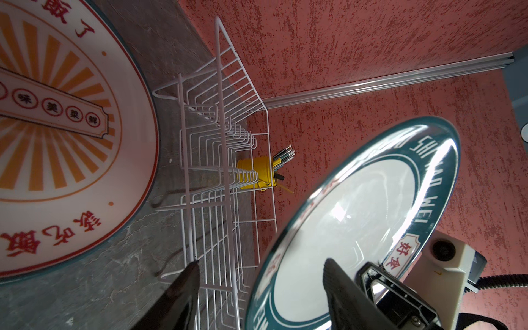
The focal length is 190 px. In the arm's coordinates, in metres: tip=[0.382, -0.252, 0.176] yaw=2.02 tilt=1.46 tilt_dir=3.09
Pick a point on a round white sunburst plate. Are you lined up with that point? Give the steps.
Round white sunburst plate: at (79, 146)
Spot straight below the gripper: (260, 271)
Offset right in the image: about -0.017 m
Offset up in the image: about 0.091 m
Image right, in the arm's axes = (cos(yaw), sin(yaw)) = (cos(2.02), sin(2.02)) = (-0.434, 0.901)
Image up, in the arm's axes = (-sin(yaw), cos(yaw)) = (-0.901, -0.434)
Move = offset right * image right + offset up * image up = -0.017 * (-0.434, 0.901) + 0.091 * (-0.901, -0.434) = (-0.075, -0.055) m
New position = tip + move = (0.382, -0.252) + (-0.075, -0.055) = (0.307, -0.307) m
Length of the move = sqrt((-0.075)^2 + (-0.055)^2) = 0.093 m
Lined up (within 0.02 m)? 0.093 >= 0.02, so no
